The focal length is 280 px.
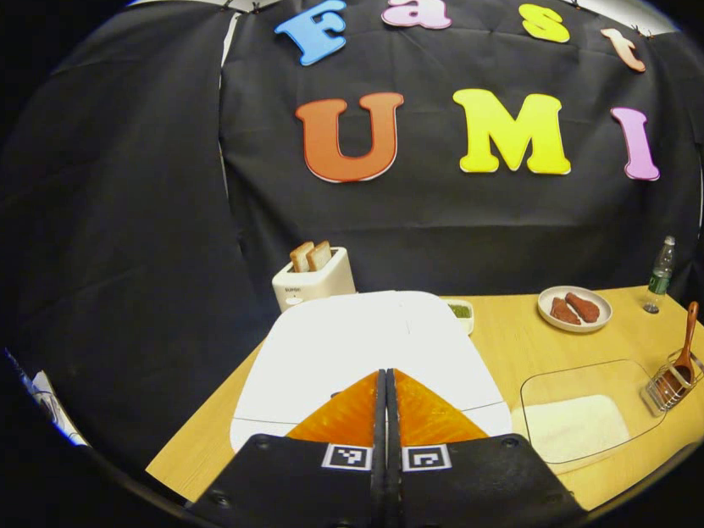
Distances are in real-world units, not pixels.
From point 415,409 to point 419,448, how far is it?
3.4cm

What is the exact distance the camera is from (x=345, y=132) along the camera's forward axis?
0.670 meters

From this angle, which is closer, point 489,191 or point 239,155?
point 489,191

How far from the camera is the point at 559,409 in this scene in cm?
24.8

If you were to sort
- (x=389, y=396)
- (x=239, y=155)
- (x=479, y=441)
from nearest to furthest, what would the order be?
(x=479, y=441)
(x=389, y=396)
(x=239, y=155)

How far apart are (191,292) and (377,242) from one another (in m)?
0.600

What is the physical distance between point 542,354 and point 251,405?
478 mm

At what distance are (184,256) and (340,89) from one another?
2.323ft

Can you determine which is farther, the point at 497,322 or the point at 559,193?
the point at 559,193

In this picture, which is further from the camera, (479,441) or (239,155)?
(239,155)

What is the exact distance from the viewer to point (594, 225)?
55.3 centimetres

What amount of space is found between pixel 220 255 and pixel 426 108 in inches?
30.64

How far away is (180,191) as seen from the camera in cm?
64.8

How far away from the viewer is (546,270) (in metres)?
0.657

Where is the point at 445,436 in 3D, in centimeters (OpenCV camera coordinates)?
(3.0, 7.2, 7.5)

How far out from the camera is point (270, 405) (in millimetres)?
169

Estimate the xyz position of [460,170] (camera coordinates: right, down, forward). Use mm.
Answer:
(286, -289, 647)

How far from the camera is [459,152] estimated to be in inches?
24.76

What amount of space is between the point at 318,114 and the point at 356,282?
1.904 ft

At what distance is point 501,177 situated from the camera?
0.621m

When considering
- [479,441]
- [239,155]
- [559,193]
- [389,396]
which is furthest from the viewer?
[239,155]

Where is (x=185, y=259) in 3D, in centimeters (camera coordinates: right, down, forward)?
(-50.5, -1.0, 70.1)

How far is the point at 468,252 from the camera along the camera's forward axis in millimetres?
713
